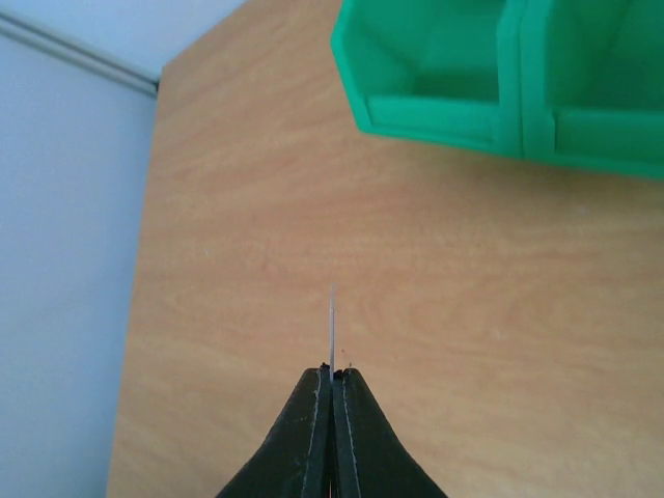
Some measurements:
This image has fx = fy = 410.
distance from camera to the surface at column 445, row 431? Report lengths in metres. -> 0.24 m
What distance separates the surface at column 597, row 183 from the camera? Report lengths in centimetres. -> 21 cm
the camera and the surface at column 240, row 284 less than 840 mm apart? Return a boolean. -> true
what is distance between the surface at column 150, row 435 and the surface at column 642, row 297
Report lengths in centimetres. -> 51 cm
